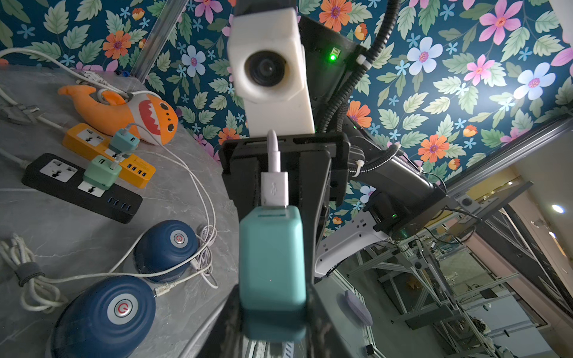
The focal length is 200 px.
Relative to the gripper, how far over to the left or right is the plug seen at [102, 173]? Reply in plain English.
Relative to the jaws, the side-to-side position of the plug seen at [102, 173] is 0.304 m to the left.
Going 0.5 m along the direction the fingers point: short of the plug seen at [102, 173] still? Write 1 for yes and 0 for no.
0
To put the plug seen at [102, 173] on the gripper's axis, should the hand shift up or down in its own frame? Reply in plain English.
In the gripper's frame, pointing straight at the plug seen at [102, 173] requires the gripper to move down.
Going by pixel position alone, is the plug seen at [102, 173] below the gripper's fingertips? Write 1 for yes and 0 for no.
0.
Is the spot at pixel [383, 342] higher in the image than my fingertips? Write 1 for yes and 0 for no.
0.
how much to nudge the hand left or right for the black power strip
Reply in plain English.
The side offset from the fingertips to the black power strip works out to 0.363 m to the left.
